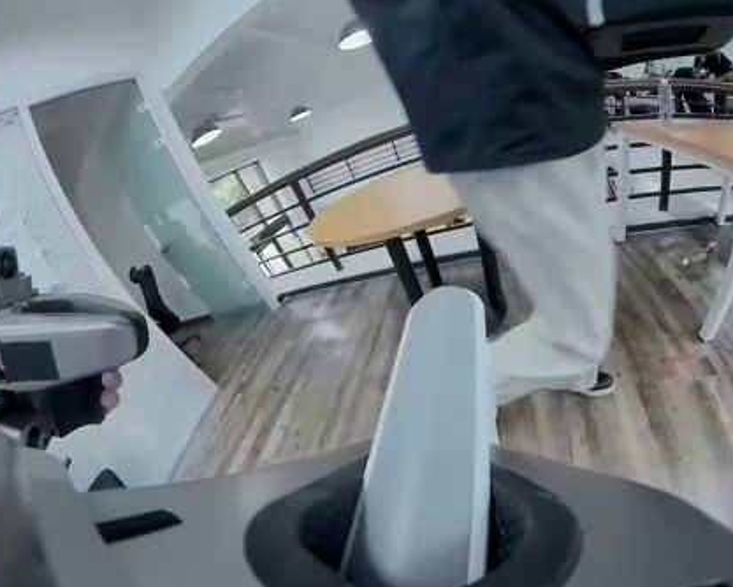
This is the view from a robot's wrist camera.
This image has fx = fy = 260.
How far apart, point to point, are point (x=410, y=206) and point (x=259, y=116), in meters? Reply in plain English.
Straight-line distance, point (x=410, y=206) to point (x=259, y=116): 5.892 meters.
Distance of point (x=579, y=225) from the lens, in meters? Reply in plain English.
From the lens, point (x=579, y=225) is about 0.275 meters away.
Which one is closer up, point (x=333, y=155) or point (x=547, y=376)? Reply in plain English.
Point (x=333, y=155) and point (x=547, y=376) differ in depth, and the closer of them is point (x=547, y=376).
